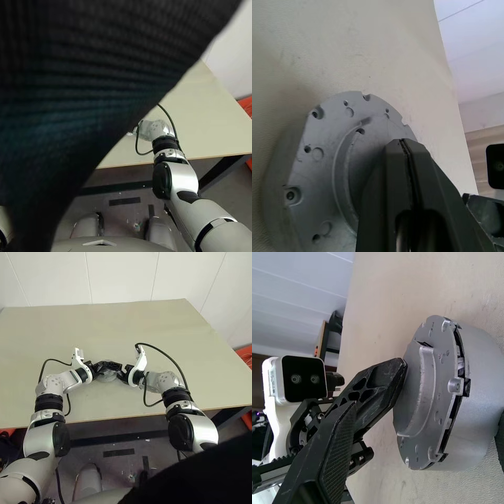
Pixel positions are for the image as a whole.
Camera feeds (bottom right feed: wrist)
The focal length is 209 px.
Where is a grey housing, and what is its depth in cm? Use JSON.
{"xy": [476, 388], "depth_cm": 8.5}
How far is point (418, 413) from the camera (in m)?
0.102
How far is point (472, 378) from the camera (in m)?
0.085
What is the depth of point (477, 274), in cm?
14.4
